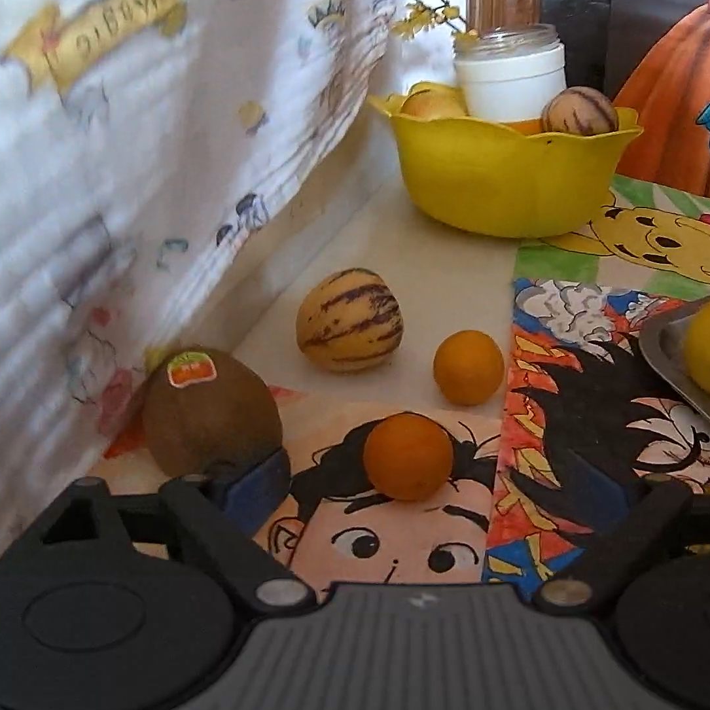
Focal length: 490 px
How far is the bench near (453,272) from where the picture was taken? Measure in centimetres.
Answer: Its depth is about 32.1 cm.
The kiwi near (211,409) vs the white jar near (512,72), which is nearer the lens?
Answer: Going with the kiwi.
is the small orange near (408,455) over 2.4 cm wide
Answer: yes
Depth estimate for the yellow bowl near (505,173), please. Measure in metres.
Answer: Depth: 0.304 m.
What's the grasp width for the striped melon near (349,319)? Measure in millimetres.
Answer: That'd be about 51 mm.
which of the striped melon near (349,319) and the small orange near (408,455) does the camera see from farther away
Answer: My answer is the striped melon.
